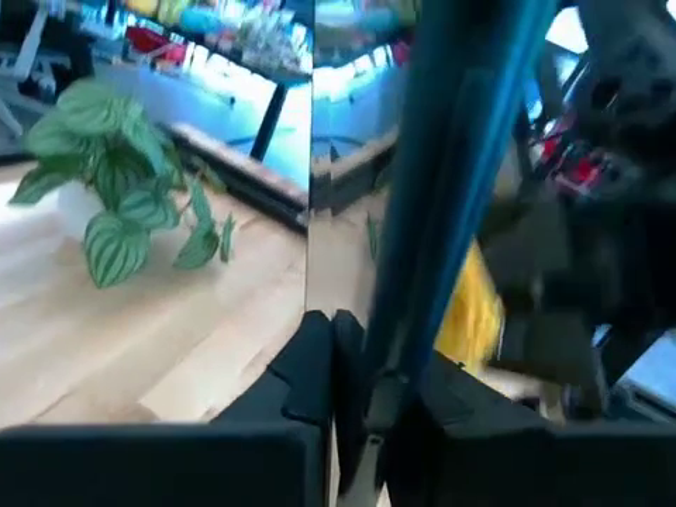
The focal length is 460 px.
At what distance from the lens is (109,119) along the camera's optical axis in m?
0.394

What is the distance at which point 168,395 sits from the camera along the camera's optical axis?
350 mm

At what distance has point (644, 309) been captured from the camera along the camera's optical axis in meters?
0.170

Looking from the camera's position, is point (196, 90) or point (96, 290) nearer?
point (96, 290)

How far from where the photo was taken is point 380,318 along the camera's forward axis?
0.215 feet

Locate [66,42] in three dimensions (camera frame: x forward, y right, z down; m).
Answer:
(2.135, -1.319, -1.025)

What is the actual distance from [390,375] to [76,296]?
0.406 metres

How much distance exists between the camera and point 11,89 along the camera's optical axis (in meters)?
2.172

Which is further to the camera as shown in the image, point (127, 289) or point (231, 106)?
point (231, 106)

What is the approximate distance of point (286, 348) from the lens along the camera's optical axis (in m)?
0.083

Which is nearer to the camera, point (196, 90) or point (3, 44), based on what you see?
point (3, 44)

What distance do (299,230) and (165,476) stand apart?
2.148 feet

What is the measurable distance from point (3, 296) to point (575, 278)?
1.343 ft

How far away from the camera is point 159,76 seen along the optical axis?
367.6 centimetres

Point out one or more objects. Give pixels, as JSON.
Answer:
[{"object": "cloth", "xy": [465, 306]}]

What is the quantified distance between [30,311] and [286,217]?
38.7cm

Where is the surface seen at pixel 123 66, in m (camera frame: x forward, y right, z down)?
(3.468, -1.682, -1.460)

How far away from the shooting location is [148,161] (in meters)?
0.405
